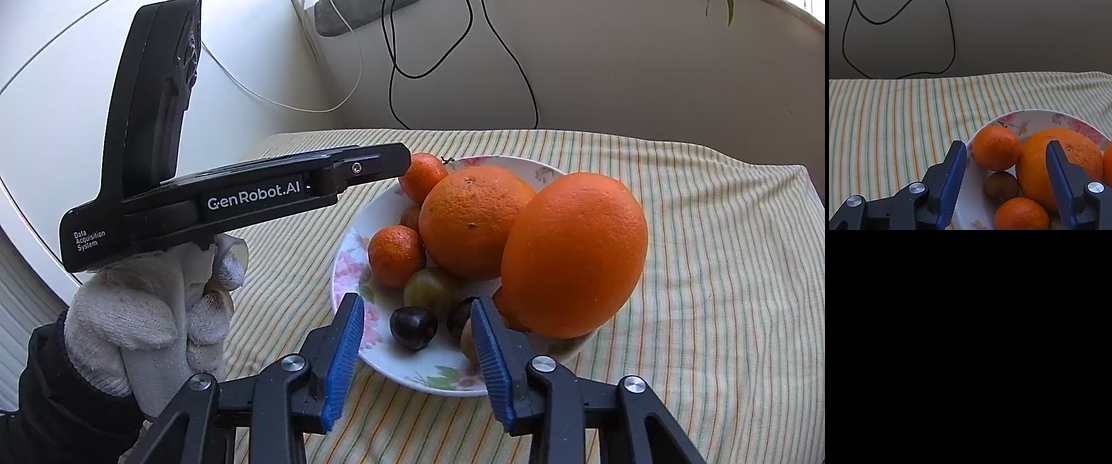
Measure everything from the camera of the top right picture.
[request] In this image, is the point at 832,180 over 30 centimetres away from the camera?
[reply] no
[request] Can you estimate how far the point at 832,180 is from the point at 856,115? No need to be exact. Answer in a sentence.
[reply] The 3D distance between the point at 856,115 and the point at 832,180 comes to 8 centimetres.
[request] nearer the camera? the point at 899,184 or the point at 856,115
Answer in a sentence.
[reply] Of the two, the point at 899,184 and the point at 856,115, the one nearest the camera is the point at 899,184.
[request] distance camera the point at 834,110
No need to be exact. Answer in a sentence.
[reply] From the lens, the point at 834,110 is about 22 centimetres away.
